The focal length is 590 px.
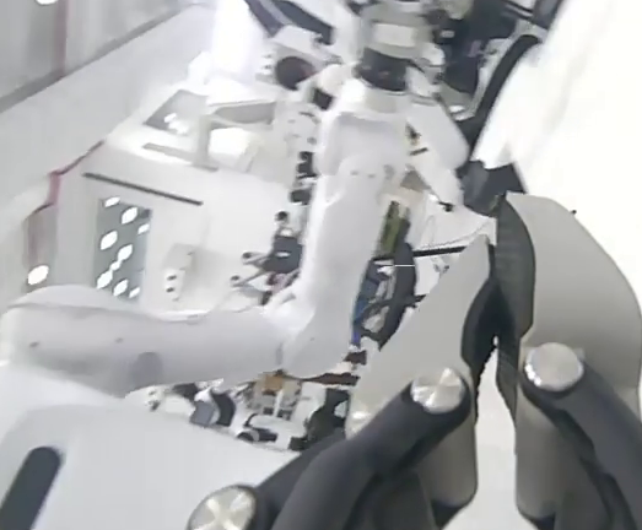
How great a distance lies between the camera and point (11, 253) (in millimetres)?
5948

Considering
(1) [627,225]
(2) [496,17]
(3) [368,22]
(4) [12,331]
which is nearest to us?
(1) [627,225]

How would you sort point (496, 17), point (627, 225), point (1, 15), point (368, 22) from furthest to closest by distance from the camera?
point (1, 15), point (496, 17), point (368, 22), point (627, 225)

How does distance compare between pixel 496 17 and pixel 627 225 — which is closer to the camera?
pixel 627 225

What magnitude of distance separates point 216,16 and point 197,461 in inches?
245.93

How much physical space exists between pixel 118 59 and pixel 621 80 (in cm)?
589.0

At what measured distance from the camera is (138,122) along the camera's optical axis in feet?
19.037

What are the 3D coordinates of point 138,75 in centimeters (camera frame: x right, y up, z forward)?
(-155.2, 179.6, 593.8)

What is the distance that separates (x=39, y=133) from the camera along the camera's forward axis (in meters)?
5.554

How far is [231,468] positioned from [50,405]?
142 mm

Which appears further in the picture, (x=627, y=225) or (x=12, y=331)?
(x=12, y=331)

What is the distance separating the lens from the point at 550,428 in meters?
0.077

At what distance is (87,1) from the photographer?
5903mm

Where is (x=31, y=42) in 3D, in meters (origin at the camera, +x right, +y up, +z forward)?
(-2.297, 1.930, 5.709)

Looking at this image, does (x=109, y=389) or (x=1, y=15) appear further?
(x=1, y=15)

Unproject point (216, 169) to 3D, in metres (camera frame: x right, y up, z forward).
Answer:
(-0.832, 0.899, 5.703)

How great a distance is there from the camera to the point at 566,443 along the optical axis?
0.075 m

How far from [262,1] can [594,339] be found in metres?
1.976

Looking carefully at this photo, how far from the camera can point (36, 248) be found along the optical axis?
6.115 metres

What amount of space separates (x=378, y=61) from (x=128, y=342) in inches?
16.04

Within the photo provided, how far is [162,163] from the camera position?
18.708 ft

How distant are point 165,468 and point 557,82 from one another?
550 mm

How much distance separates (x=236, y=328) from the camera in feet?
2.487
